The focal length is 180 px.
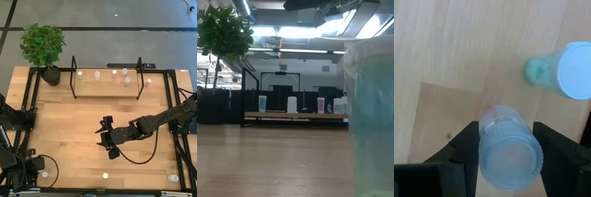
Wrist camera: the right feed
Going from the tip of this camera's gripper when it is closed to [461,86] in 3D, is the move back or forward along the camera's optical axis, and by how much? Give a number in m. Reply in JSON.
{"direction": "forward", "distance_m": 0.027}

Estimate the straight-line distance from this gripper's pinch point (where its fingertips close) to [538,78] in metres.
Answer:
0.040

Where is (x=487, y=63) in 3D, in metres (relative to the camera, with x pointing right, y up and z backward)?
(-0.004, 0.027, -0.136)

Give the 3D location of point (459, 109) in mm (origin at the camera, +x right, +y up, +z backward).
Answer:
(-26, -8, -139)

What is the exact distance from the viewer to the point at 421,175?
35mm

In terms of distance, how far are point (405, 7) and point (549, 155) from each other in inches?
5.21

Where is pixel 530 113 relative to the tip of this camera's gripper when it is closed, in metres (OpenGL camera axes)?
(0.021, 0.008, -0.037)

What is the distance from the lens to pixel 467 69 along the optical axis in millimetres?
135

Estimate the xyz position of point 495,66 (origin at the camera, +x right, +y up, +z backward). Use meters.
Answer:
(0.002, 0.025, -0.137)

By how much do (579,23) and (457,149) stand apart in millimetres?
134

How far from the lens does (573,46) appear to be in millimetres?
79

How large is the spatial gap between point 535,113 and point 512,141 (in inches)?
2.92

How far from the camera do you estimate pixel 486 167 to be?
0.079 meters

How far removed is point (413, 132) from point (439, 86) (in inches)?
1.65

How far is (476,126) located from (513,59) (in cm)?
6.5

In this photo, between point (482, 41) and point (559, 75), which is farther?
point (482, 41)

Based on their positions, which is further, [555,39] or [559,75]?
[555,39]

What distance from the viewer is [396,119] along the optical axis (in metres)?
0.135

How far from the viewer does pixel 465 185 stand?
0.210 feet

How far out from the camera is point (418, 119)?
13.7cm

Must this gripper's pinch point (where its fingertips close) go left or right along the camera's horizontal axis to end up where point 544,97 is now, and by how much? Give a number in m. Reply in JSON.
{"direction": "right", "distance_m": 0.033}

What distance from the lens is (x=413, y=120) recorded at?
0.137m

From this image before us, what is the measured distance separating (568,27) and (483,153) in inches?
4.67

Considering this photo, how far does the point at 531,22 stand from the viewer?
0.442 ft
